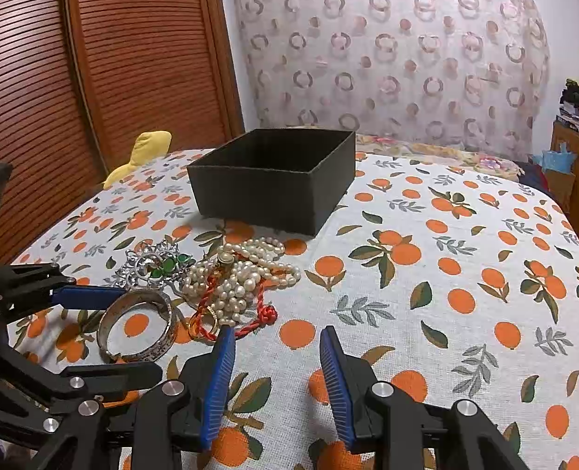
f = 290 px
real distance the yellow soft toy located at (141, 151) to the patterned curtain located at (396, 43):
1.8 m
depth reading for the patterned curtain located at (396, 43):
1.6 m
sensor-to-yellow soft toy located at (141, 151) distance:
0.6 m
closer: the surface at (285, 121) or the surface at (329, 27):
the surface at (329, 27)
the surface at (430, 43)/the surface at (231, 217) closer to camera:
the surface at (231, 217)
